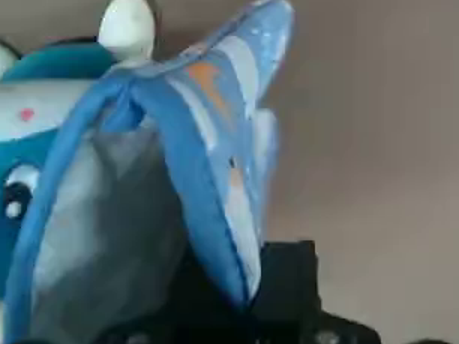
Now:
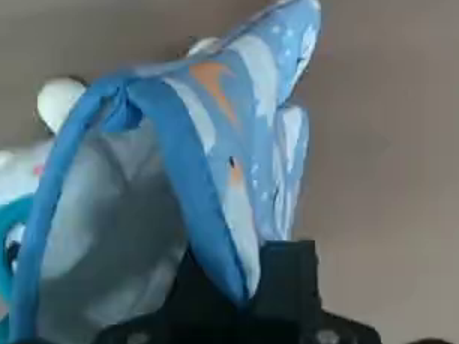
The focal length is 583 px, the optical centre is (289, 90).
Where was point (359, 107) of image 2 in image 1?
[294, 60]
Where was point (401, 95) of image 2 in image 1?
[337, 46]
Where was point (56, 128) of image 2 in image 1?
out of view
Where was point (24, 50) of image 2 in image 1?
out of view
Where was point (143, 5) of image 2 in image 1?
out of view
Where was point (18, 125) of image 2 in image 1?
out of view
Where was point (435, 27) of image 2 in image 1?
out of view
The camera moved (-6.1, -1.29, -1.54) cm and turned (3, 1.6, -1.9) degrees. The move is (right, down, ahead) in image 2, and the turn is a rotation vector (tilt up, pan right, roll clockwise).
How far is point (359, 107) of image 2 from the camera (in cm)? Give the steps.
In image 1: (294, 60)
Lens distortion: small
Corrected for the turn = (294, 60) rotated by (-3, -1.6, 1.9) degrees = (278, 90)
Parallax in x = 278 - 359 = -81 px
Pixels from centre = 278 - 289 = -11 px
Depth = (focal length × move right - pixels from centre × move ahead) / parallax = (583 × (-6.1) - (-11) × (-1.54)) / (-81) = (-3556.3 - 16.94) / (-81) = -3573.24 / (-81) = 44.1 cm
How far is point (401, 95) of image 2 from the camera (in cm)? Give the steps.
In image 1: (337, 46)
Lens distortion: small
Corrected for the turn = (337, 46) rotated by (-3, -1.6, 1.9) degrees = (321, 78)
Parallax in x = 321 - 401 = -80 px
Pixels from centre = 321 - 289 = 32 px
Depth = (focal length × move right - pixels from centre × move ahead) / parallax = (583 × (-6.1) - 32 × (-1.54)) / (-80) = (-3556.3 - (-49.28)) / (-80) = -3507.02 / (-80) = 43.8 cm
